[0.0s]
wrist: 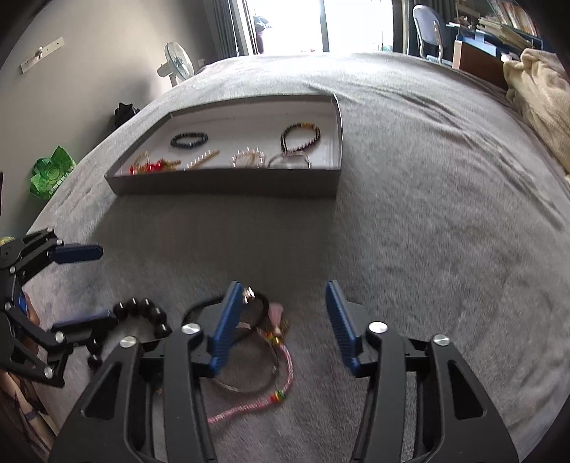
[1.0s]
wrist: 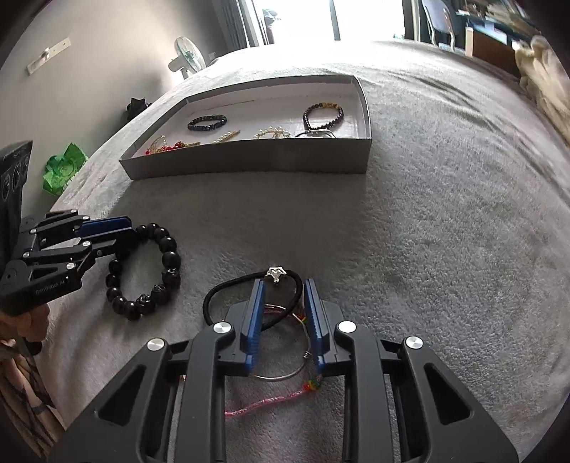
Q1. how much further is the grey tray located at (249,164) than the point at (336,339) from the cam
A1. 11.7 cm

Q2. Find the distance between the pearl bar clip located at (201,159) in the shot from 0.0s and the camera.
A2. 25.2 cm

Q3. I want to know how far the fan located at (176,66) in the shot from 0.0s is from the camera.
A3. 118.2 cm

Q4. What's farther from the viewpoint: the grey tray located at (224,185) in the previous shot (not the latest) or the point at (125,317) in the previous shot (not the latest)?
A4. The grey tray located at (224,185) in the previous shot (not the latest)

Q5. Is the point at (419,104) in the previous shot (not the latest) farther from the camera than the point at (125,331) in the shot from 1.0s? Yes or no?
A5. Yes

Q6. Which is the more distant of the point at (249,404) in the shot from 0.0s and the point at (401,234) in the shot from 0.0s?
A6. The point at (401,234) in the shot from 0.0s

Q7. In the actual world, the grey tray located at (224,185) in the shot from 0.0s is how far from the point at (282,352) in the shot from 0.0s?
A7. 15.1 cm

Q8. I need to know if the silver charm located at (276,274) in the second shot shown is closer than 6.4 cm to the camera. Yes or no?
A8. No

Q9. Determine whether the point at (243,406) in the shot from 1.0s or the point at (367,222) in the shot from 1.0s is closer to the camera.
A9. The point at (243,406) in the shot from 1.0s

